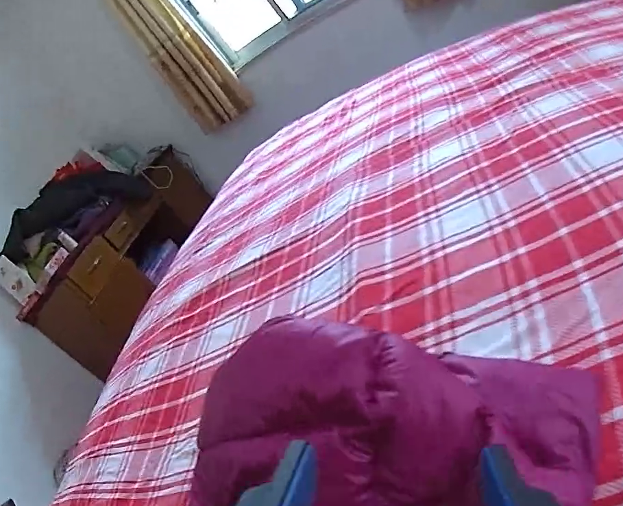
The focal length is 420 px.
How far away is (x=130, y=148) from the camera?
7.415ft

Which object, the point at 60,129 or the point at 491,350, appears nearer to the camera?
the point at 491,350

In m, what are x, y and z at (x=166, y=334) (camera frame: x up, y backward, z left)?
(-0.126, -0.683, 0.249)

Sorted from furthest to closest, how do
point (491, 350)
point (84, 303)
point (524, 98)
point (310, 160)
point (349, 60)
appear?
1. point (349, 60)
2. point (84, 303)
3. point (310, 160)
4. point (524, 98)
5. point (491, 350)

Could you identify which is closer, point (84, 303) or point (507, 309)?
point (507, 309)

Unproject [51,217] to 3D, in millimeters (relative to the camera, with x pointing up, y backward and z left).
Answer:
(223, -1643, 1172)

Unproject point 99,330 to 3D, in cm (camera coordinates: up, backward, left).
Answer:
(-25.8, -152.8, 85.7)

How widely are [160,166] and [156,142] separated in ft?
0.833

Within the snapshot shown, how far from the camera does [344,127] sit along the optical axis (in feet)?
3.298

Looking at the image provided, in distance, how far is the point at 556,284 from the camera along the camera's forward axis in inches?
10.57

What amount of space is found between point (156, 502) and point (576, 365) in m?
0.409

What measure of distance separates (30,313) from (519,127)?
6.087 feet

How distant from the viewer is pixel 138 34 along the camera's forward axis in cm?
182.0

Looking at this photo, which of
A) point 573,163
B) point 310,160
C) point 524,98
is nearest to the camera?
point 573,163

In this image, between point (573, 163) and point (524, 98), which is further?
point (524, 98)

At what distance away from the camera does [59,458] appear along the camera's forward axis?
1530 mm

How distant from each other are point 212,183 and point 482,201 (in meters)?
2.087

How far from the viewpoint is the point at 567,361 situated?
0.216 meters

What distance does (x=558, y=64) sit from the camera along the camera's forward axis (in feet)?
1.998

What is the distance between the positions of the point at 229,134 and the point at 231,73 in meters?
0.357

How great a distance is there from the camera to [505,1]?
1492 mm

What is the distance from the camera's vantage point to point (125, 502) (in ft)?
1.326
